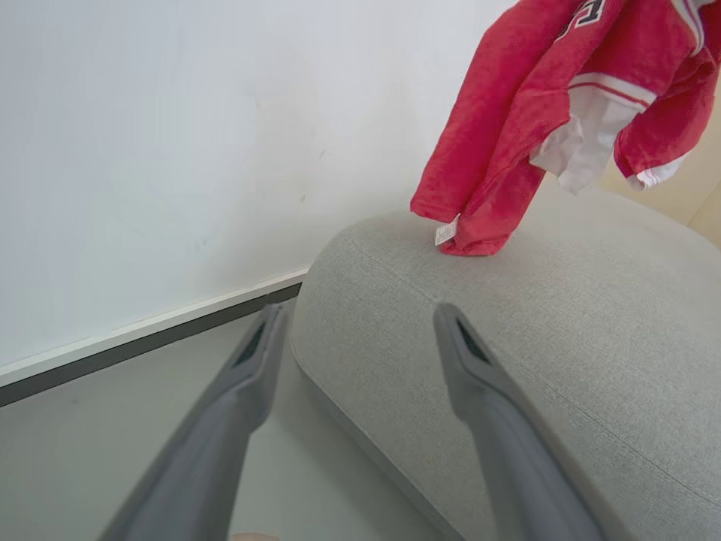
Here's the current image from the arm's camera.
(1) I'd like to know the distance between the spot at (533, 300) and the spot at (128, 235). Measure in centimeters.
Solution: Close to 53.3cm.
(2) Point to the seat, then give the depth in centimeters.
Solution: (583, 338), 38.5cm
